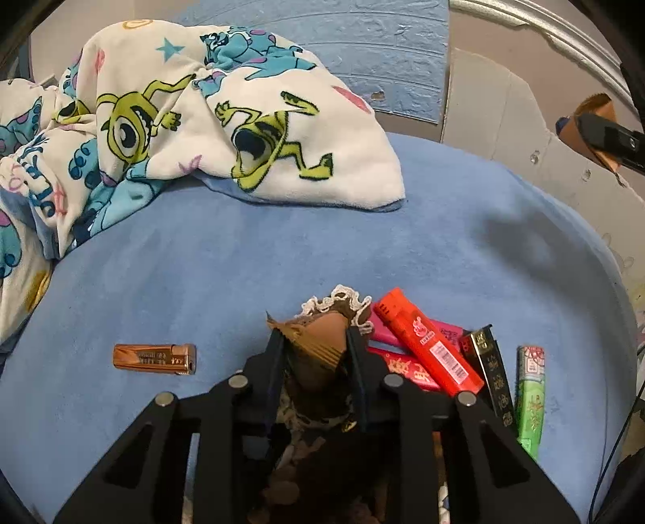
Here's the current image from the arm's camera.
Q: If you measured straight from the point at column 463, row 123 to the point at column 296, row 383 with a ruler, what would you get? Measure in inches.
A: I get 20.7 inches.
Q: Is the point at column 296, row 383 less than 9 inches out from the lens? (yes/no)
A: yes
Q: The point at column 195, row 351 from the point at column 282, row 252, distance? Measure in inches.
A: About 4.0 inches, straight-line.
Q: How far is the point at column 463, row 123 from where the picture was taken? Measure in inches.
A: Its depth is about 14.3 inches.
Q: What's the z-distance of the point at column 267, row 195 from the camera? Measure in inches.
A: The depth is 8.7 inches.
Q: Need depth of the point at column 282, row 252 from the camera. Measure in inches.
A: Looks like 7.8 inches.
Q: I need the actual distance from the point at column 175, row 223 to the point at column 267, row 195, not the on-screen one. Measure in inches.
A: Close to 4.4 inches.
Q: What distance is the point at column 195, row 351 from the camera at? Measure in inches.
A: It's about 5.9 inches away.
